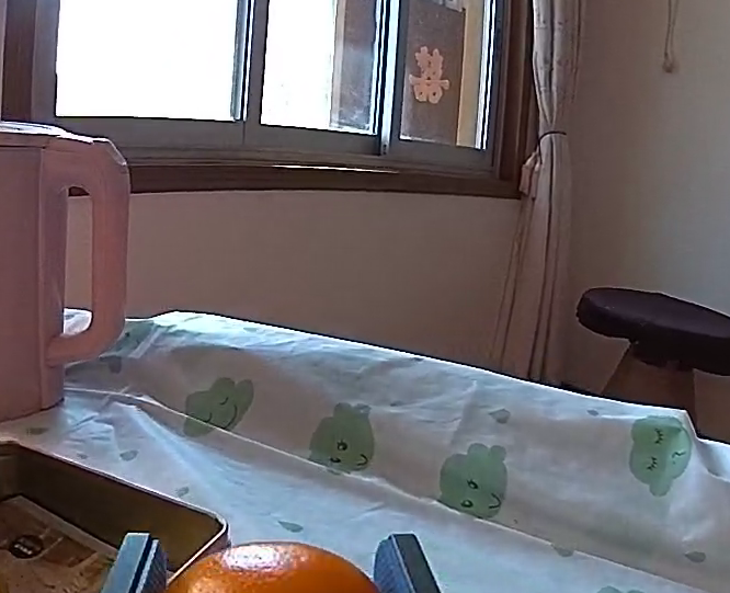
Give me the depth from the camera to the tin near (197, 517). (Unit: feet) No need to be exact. approximately 1 ft
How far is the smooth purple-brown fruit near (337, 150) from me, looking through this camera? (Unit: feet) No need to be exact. no smooth purple-brown fruit in view
